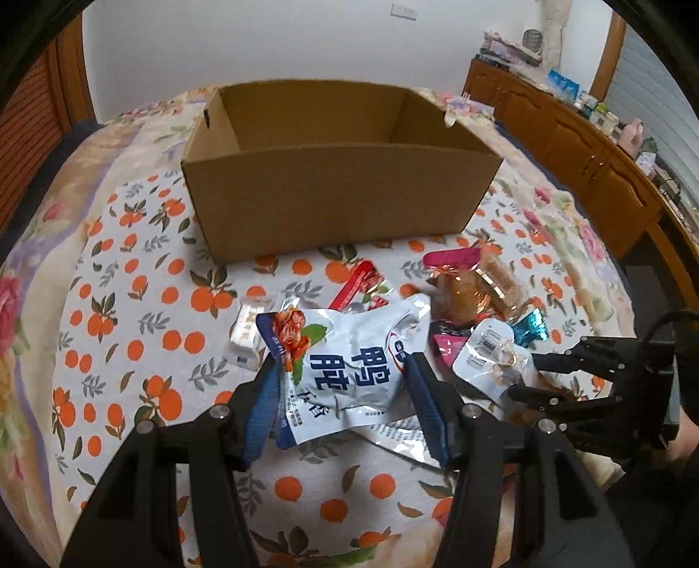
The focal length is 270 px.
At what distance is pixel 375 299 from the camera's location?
0.793 ft

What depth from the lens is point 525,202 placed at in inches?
18.37

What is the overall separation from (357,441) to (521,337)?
0.651 feet

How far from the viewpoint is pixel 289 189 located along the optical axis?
202 mm

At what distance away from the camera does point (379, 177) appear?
21.6 centimetres

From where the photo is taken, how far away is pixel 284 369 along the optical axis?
0.362 ft

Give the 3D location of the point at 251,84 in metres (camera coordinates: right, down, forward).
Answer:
(-0.135, -0.290, 0.280)

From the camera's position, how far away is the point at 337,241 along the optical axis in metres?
0.28

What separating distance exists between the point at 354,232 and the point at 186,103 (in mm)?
779

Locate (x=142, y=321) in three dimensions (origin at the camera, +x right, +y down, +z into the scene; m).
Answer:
(-0.200, 0.031, 0.205)

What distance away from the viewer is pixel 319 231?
0.843 feet

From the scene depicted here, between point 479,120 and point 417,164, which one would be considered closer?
point 417,164

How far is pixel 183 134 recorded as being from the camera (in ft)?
1.56

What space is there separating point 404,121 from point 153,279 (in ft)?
1.42

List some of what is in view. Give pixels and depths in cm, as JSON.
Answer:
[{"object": "bed", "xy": [131, 306], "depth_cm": 21.1}, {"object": "open brown cardboard box", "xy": [337, 206], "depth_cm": 23.4}, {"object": "white-and-blue snack pouch", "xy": [350, 358], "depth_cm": 11.6}]

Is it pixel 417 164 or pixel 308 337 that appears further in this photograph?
pixel 417 164

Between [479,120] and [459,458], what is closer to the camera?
[459,458]

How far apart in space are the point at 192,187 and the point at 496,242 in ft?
1.22
